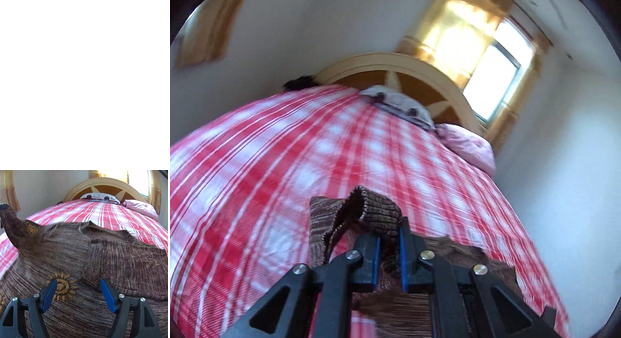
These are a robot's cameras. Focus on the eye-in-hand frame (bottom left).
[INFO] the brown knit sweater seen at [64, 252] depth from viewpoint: 17 cm
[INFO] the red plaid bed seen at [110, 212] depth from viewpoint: 48 cm
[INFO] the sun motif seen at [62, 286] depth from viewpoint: 11 cm
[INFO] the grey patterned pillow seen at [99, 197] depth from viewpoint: 99 cm
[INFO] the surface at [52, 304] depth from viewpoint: 9 cm
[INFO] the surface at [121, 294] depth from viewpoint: 7 cm
